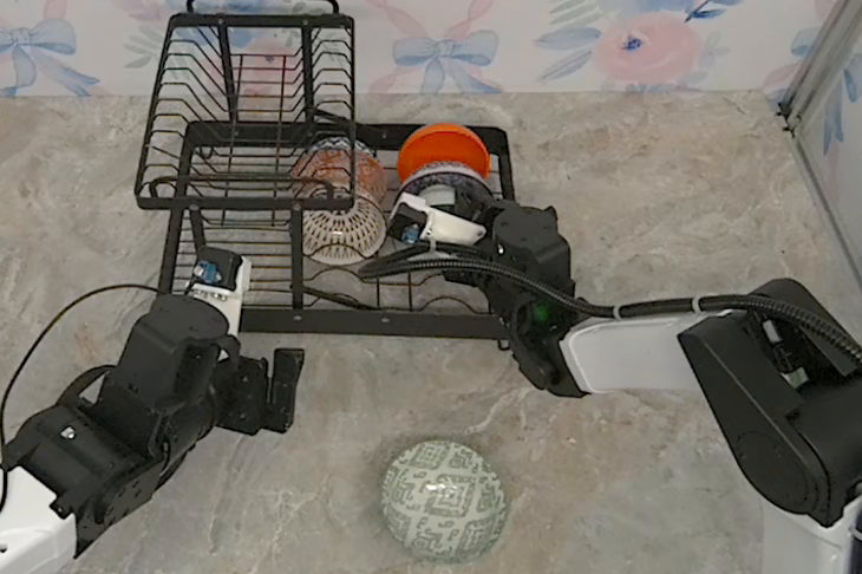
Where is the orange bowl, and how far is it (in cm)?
(436, 144), 107.3 cm
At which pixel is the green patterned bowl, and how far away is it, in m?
(444, 502), 0.873 m
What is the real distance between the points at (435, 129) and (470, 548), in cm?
47.9
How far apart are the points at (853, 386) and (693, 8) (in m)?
0.72
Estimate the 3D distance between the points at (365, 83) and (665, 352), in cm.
70.0
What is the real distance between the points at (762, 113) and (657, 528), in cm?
64.2
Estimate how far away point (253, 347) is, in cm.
99.4
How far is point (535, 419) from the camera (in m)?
0.94
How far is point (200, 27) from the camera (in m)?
0.96
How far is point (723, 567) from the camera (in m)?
0.84
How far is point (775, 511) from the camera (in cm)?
55.1
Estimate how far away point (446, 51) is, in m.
1.21
